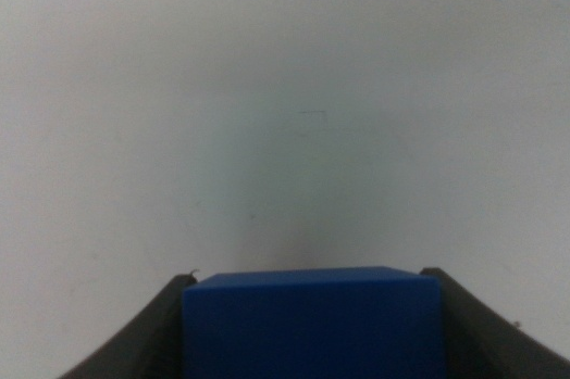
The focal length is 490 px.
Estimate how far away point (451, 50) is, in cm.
29.8
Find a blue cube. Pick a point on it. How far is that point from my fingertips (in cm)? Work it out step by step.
Where the fingertips would meet: at (309, 311), depth ~ 11.9 cm
Blue cube: at (321, 324), depth ~ 10.1 cm
Ahead = object depth - fingertip depth = 10.1 - 11.9 = -1.8 cm
Right of the fingertips ~ 0.2 cm
Down from the fingertips ~ -0.2 cm
Total distance = sqrt(ahead**2 + right**2 + down**2) = sqrt((-1.8)**2 + 0.2**2 + (-0.2)**2) = 1.8 cm
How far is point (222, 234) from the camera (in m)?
0.263
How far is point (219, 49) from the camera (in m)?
0.286
